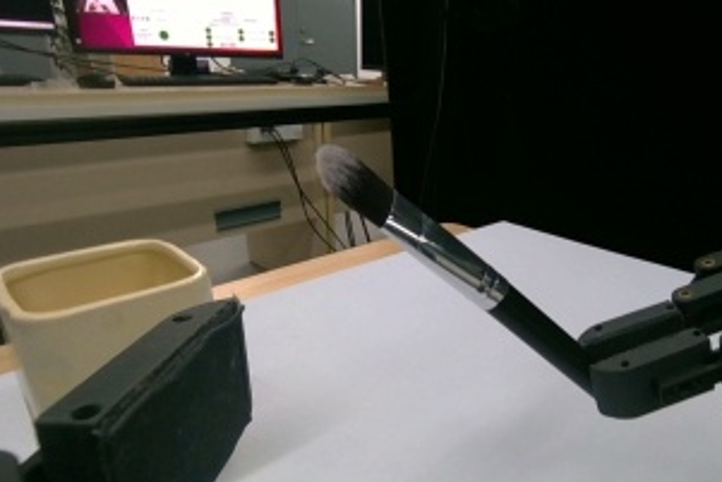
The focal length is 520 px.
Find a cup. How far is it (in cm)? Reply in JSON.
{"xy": [75, 322], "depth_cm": 21.0}
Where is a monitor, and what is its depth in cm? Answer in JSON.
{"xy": [188, 29], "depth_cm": 160.4}
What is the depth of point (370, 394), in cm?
34.7
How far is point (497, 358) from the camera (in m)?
0.391
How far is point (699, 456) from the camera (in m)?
0.295
